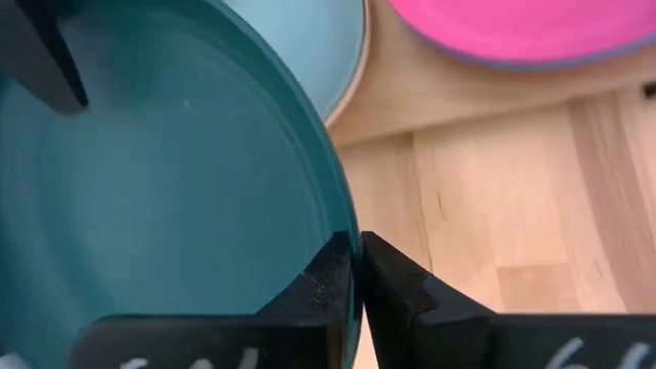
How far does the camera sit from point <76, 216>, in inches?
6.1
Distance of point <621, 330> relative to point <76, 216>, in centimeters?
19.2
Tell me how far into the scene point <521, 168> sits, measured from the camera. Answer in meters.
0.249
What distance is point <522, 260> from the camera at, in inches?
9.6
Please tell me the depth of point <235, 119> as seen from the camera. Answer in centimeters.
12.1
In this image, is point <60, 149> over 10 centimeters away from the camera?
Yes
